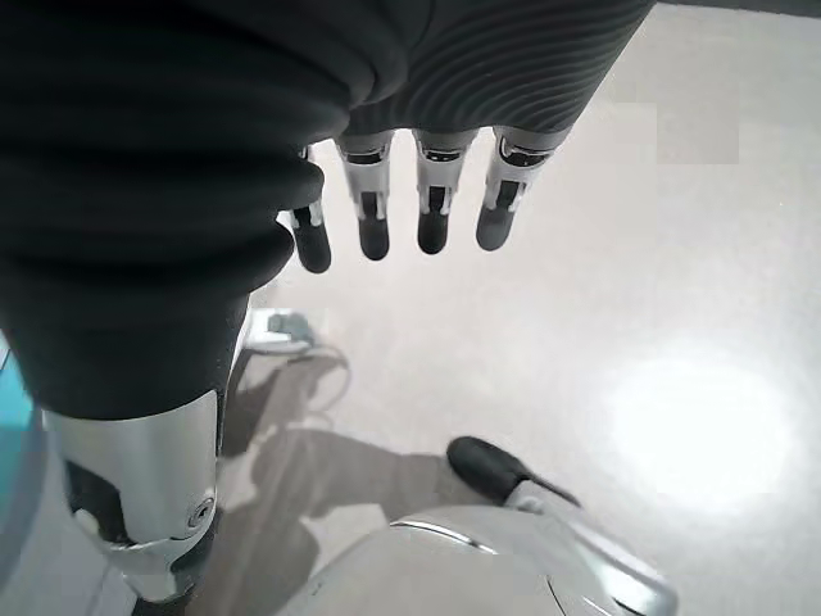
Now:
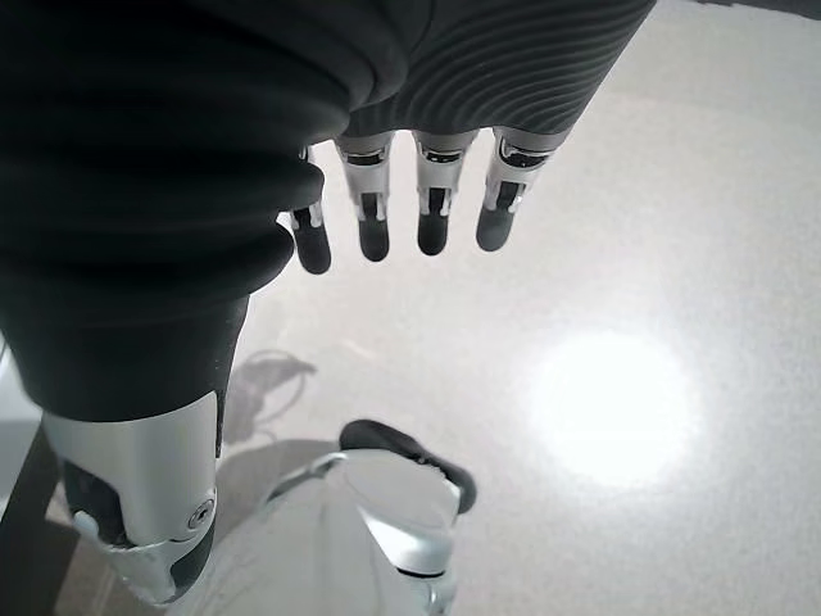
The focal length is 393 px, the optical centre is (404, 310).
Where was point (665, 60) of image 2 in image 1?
out of view
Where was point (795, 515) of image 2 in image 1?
out of view
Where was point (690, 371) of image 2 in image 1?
[788, 515]
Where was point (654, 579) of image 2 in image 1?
out of view
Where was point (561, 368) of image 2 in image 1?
[653, 456]
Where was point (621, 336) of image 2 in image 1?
[730, 453]
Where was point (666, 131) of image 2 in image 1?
out of view
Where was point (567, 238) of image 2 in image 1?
[716, 335]
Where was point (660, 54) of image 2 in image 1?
out of view
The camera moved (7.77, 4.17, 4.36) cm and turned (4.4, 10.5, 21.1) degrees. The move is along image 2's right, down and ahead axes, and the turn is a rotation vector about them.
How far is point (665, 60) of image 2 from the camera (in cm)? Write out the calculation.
Match in image 1: out of view, so can't triangulate
Depth ≈ 54.4 cm
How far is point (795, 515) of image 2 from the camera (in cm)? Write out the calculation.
Match in image 1: out of view, so can't triangulate
Depth ≈ 44.9 cm
